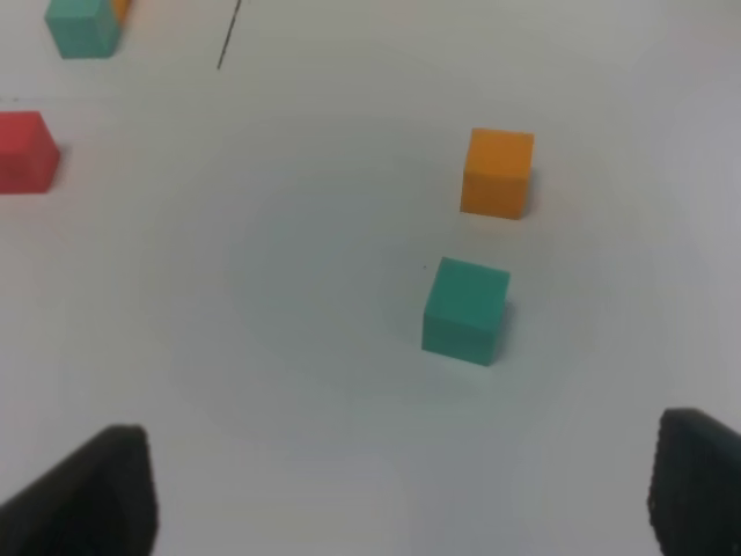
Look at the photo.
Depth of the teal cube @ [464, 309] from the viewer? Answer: 37.8cm
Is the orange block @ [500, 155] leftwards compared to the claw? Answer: Nope
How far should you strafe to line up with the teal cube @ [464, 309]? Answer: Right: 4.9cm
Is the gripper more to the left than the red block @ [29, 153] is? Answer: Nope
